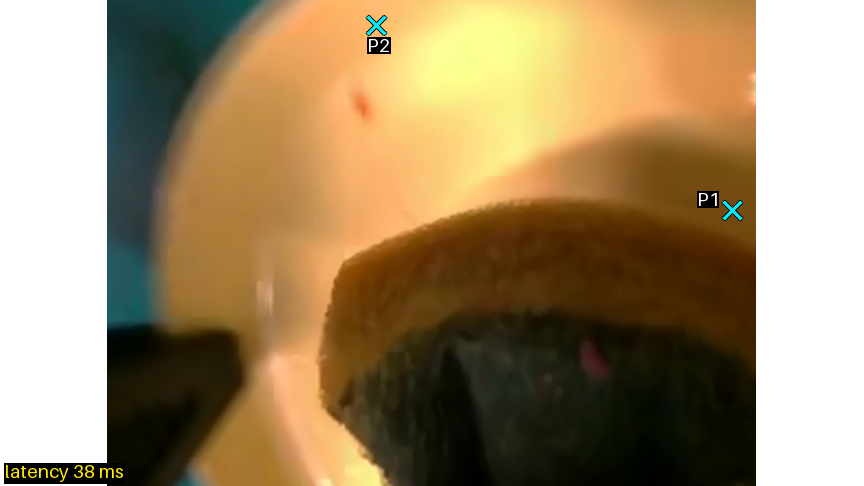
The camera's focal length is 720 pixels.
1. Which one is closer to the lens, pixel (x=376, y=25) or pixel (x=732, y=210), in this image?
pixel (x=732, y=210)
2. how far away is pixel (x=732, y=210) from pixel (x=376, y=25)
6.4 centimetres
